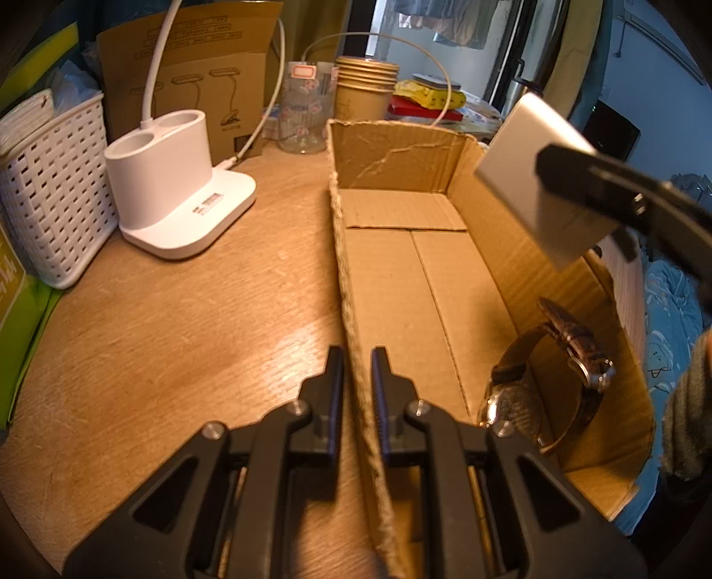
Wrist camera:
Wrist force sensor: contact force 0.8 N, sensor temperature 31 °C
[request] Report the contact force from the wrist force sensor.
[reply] 0.8 N
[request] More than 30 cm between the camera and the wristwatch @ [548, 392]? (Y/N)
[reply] N
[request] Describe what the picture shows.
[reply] An open cardboard box with a wristwatch inside sits on a wooden table, with a gripper at its near edge, another gripper holding a white box on the right, and a white lamp base and basket on the left.
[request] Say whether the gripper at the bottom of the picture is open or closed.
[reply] The gripper is slightly open, with a gap between its two jaws.
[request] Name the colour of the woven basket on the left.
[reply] White
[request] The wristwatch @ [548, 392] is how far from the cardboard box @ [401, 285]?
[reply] 11.5 cm
